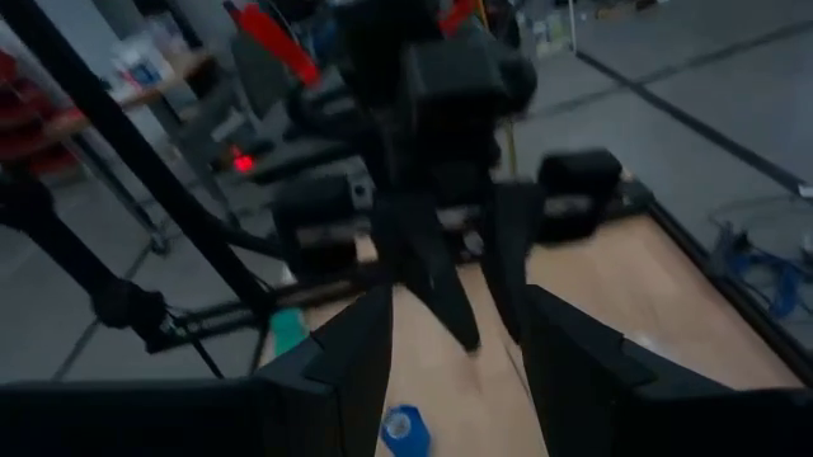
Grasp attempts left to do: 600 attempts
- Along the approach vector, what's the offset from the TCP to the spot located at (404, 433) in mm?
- 278 mm
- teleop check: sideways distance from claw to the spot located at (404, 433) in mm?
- left by 17 mm
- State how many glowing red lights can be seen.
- One
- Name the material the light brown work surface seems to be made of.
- Wood
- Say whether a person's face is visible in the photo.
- No, it isn't.
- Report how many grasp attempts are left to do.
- There are 600 grasp attempts left to do.
